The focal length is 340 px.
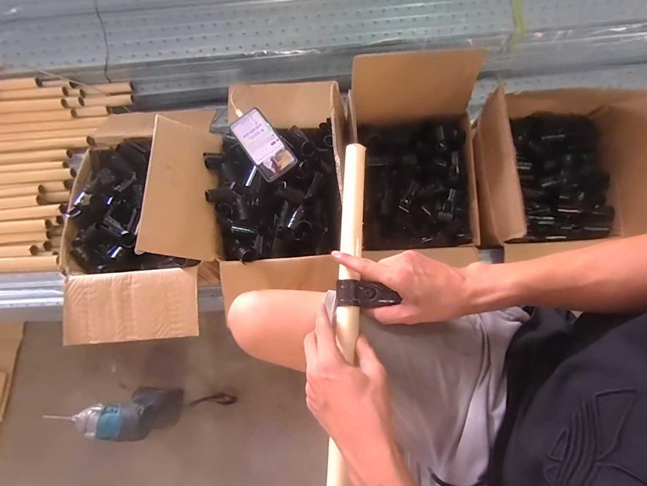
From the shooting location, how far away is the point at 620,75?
1.036 m

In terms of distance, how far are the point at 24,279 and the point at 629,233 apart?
1.383 meters

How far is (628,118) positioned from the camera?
72.0 cm

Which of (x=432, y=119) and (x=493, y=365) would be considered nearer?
(x=493, y=365)

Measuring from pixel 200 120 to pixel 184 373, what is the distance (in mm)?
625

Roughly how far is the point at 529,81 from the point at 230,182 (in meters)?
0.955

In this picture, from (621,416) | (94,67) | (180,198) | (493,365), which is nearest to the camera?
(621,416)

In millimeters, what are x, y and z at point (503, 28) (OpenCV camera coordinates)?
(479, -572, 904)

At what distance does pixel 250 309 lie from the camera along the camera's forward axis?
443 millimetres

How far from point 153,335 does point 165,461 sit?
367mm

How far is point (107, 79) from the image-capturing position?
3.081 ft

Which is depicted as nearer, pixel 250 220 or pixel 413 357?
pixel 413 357

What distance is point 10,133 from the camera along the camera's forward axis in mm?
888

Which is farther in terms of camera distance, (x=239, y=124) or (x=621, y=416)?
(x=239, y=124)

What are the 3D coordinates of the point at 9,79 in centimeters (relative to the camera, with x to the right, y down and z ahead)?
(-81.6, -42.4, 88.1)

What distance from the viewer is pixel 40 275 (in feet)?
2.620

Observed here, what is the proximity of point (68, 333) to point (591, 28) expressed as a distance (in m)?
1.440

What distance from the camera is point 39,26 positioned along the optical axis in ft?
2.972

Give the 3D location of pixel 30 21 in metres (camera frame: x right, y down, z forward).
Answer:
(-0.774, -0.585, 0.897)

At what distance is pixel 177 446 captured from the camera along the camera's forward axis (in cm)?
80.2

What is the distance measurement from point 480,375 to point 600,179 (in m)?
0.660

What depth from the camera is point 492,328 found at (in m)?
0.429

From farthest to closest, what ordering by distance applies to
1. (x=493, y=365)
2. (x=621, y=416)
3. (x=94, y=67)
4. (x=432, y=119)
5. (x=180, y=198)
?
(x=94, y=67)
(x=432, y=119)
(x=180, y=198)
(x=493, y=365)
(x=621, y=416)
